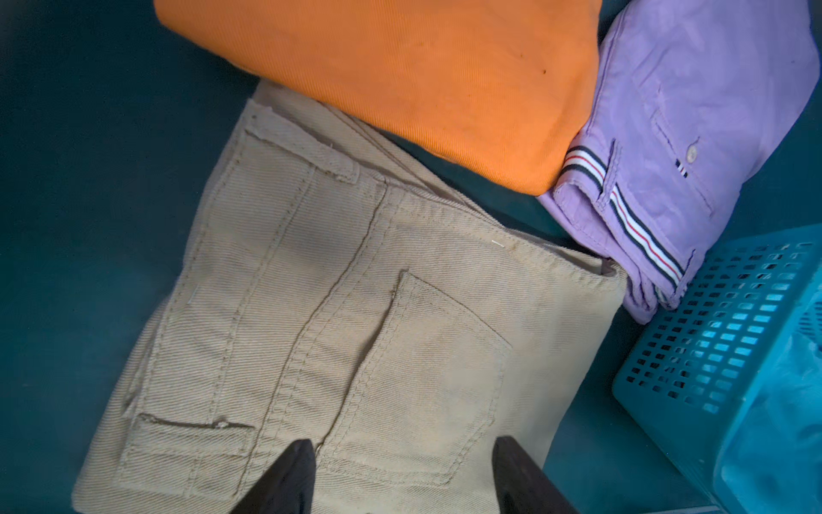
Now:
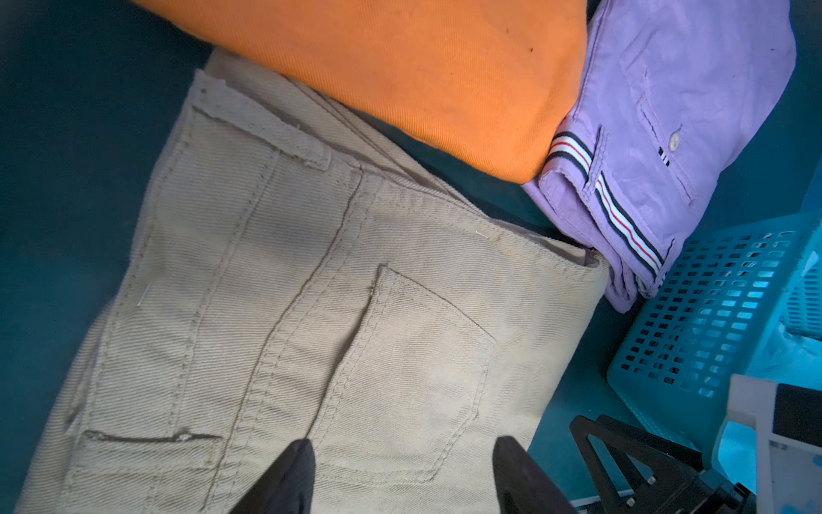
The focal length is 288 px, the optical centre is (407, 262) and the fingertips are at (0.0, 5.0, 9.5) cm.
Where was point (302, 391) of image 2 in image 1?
[327, 387]
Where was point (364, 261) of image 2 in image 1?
[386, 267]
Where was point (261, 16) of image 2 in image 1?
[303, 52]
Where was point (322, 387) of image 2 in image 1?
[346, 384]
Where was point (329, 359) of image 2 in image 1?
[352, 358]
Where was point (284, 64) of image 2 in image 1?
[320, 92]
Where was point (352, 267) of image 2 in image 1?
[376, 272]
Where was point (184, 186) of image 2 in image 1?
[234, 198]
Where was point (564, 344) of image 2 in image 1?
[581, 352]
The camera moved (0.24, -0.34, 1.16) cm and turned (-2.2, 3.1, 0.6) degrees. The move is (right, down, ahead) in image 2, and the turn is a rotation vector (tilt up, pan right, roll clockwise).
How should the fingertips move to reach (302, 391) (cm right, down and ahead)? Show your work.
Match in image 1: (327, 387)
Lens distortion: small
Without the rotation = (327, 387) rotated by (2.2, -3.1, -0.6) degrees = (313, 377)
Parallax in y = 377 - 391 = -14 px
Pixels from centre = 377 - 262 = 115 px
Depth = (focal length * move down - pixels from centre * move ahead) / parallax = (288 * (-0.34) - 115 * 1.16) / (-14) = (-97.92 - 133.4) / (-14) = -231.32 / (-14) = 16.5 cm
Right of the camera ~ -6.1 cm
Down from the camera ~ 6.9 cm
From the fingertips = (right, down, depth) - fingertips = (-6.1, 6.9, 16.5) - (0.0, 5.0, 9.5) = (-6.1, 1.9, 7.0) cm
Would the fingertips close on that exact spot? no
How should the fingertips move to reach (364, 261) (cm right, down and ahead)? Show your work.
Match in image 1: (386, 267)
Lens distortion: small
Without the rotation = (386, 267) rotated by (2.2, -3.1, -0.6) degrees = (370, 256)
Parallax in x = 370 - 364 = 6 px, too small to triangulate
Depth by eye ~ 15.9 cm
Right of the camera = (x - centre x) * depth / focal length = (364 - 407) * 15.9 / 288 = -2.4 cm
Down from the camera = (y - centre y) * depth / focal length = (261 - 262) * 15.9 / 288 = -0.1 cm
From the fingertips = (right, down, depth) - fingertips = (-2.4, -0.1, 15.9) - (0.0, 5.0, 9.5) = (-2.4, -5.1, 6.4) cm
Would the fingertips close on that exact spot? no
